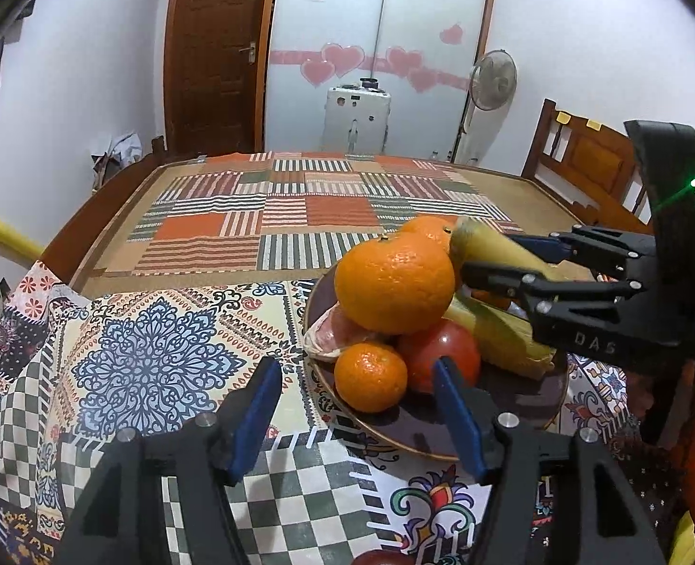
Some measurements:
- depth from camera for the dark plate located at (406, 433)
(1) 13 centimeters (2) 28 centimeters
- 1
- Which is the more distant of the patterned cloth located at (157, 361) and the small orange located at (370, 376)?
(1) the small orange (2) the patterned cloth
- 2
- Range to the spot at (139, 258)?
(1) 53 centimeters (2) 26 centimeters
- 1
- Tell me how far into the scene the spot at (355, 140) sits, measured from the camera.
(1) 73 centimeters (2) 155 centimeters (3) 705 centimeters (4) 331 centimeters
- 2
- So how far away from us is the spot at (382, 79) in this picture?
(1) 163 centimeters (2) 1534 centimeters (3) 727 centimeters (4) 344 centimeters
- 1
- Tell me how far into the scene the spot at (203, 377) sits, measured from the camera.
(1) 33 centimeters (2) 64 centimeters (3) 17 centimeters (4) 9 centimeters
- 3
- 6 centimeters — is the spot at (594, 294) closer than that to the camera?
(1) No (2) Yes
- 1
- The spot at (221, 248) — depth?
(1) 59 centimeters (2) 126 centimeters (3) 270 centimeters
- 1
